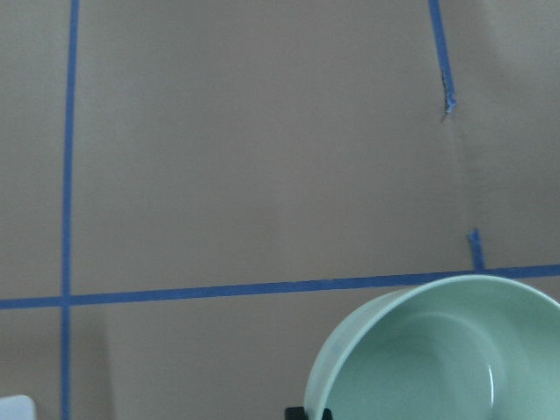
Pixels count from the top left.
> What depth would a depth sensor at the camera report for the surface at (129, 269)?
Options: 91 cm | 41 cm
41 cm
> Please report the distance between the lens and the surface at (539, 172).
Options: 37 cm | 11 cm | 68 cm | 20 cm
37 cm
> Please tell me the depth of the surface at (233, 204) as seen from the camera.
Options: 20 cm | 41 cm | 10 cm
41 cm
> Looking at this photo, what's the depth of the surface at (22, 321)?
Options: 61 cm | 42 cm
42 cm
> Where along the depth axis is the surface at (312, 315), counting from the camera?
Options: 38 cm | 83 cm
38 cm
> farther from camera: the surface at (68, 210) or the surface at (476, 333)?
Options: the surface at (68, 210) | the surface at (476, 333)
the surface at (68, 210)
